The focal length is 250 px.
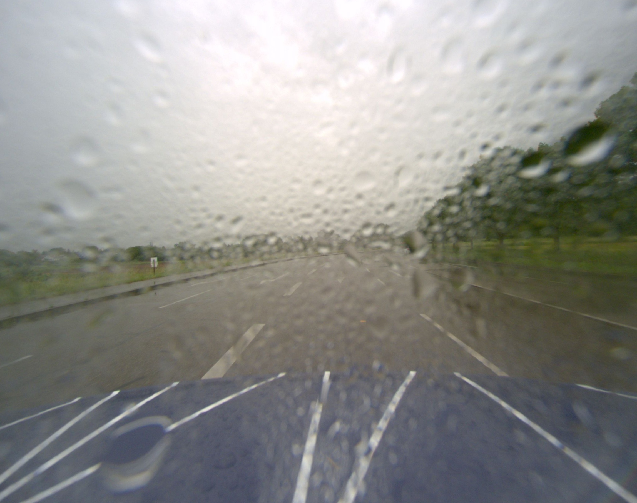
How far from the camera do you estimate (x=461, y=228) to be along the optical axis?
5584cm

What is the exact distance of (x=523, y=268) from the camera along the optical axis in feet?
50.3

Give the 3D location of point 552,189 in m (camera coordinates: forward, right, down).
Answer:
(18.60, 18.02, -4.77)

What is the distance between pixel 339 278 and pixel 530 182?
62.2 ft

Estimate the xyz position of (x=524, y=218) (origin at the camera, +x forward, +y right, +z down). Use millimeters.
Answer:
(26423, 22392, -3543)

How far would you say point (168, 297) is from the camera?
9803 millimetres

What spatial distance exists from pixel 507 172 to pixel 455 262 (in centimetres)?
997

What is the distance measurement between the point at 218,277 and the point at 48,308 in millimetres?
8290

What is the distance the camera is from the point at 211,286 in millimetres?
12359

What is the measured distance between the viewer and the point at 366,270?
16741 mm

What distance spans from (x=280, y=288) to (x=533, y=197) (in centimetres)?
2181

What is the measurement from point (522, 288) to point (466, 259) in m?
15.9

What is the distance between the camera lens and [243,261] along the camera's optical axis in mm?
28373

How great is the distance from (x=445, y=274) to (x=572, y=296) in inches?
241

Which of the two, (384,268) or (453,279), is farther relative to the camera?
(384,268)

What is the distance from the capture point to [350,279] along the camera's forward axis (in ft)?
41.1

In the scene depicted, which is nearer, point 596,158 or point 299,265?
point 596,158

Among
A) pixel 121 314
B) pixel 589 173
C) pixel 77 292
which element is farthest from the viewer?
pixel 589 173

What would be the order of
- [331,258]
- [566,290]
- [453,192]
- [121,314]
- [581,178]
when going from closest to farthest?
[121,314], [566,290], [581,178], [331,258], [453,192]

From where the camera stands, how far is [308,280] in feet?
41.3

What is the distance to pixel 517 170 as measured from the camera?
23.0 m

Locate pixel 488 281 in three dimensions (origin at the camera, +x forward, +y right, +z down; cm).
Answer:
(1060, 732, 129)
